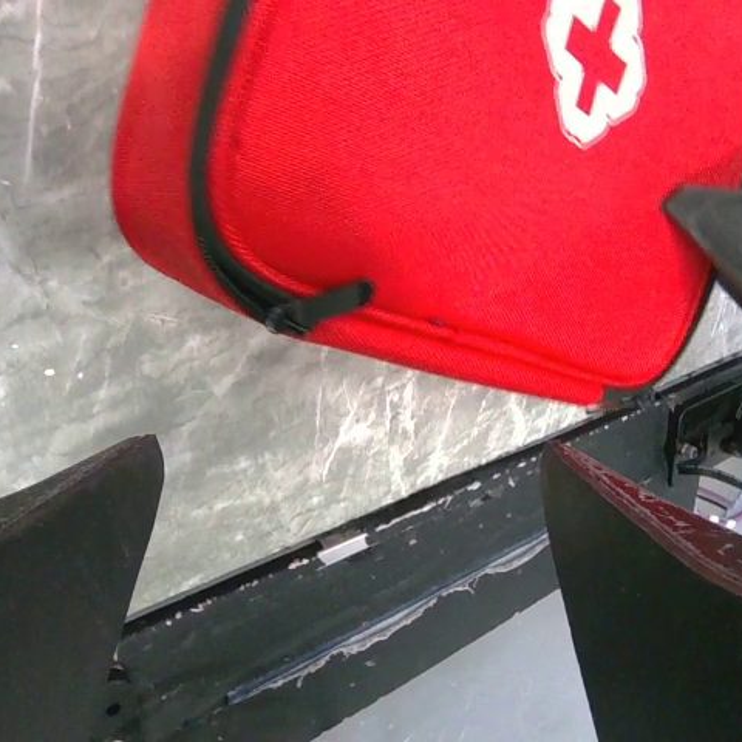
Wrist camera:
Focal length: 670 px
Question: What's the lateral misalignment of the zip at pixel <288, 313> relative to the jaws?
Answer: 1.8 centimetres to the left

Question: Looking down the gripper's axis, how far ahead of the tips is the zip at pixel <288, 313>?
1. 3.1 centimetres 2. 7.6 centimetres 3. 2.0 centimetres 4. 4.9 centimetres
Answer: 4.

